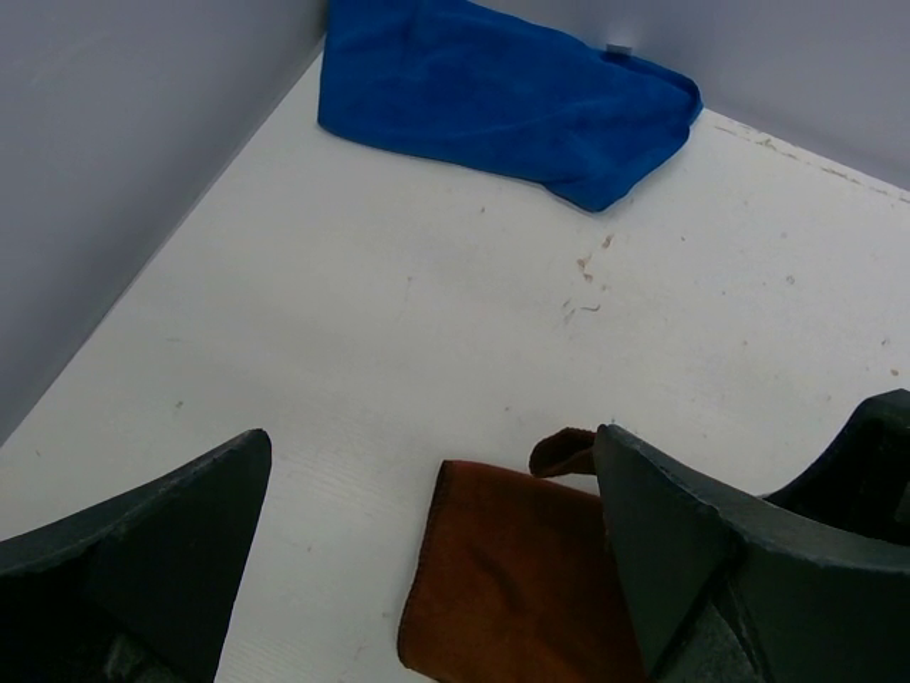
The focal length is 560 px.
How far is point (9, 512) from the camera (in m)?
0.329
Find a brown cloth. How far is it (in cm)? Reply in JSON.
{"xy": [516, 596], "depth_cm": 33.8}
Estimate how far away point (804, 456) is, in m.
0.405
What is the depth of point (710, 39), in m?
0.501
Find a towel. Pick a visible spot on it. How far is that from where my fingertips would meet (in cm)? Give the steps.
Where the fingertips would meet: pixel (433, 437), depth: about 14.8 cm
Towel: pixel (457, 81), depth: about 49.0 cm
Ahead = object depth - fingertip depth = 49.0 - 14.8 = 34.2 cm
Right of the fingertips: about 0.2 cm
Down from the fingertips: about -25.9 cm
Straight-line distance = sqrt(ahead^2 + right^2 + down^2) = sqrt(34.2^2 + 0.2^2 + (-25.9)^2) = 42.9 cm
